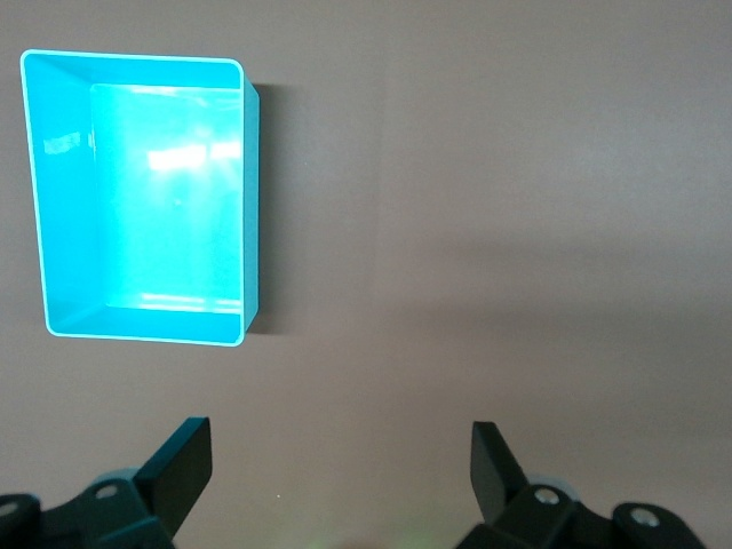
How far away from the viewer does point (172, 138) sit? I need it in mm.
582
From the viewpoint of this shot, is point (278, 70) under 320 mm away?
no
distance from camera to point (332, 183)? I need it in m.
0.589
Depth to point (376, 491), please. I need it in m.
0.679
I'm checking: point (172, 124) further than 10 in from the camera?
yes
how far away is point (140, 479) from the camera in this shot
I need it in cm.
11.5
